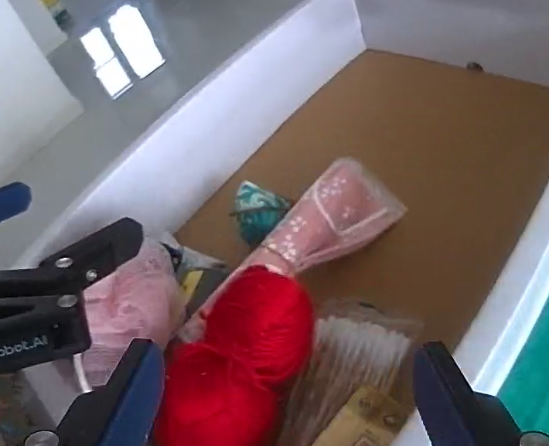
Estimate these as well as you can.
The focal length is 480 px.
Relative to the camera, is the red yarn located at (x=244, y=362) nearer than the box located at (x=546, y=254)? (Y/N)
N
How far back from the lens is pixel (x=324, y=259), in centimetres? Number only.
32.2
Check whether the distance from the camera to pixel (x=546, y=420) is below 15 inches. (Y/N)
Y
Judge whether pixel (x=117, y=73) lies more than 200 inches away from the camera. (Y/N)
N
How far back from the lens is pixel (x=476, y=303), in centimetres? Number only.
27.7
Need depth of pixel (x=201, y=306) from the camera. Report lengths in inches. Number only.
10.7
